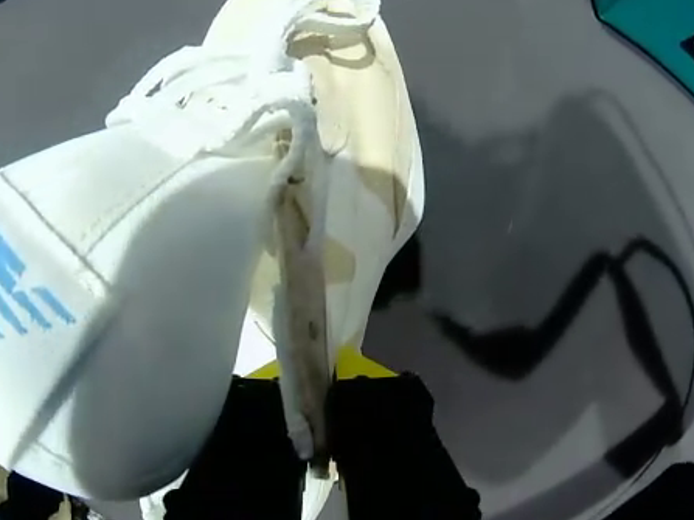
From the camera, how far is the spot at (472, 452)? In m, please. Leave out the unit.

0.196

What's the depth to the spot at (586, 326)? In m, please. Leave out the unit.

0.186

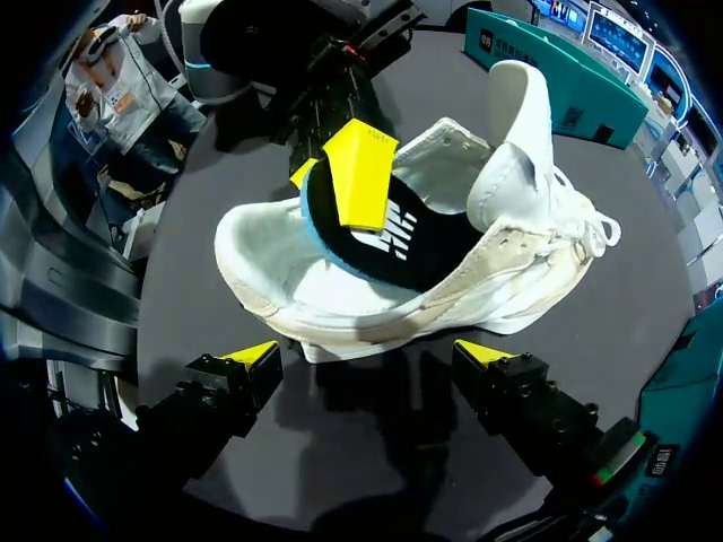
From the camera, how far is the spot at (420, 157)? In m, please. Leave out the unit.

0.108

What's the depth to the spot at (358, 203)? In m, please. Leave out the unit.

0.086

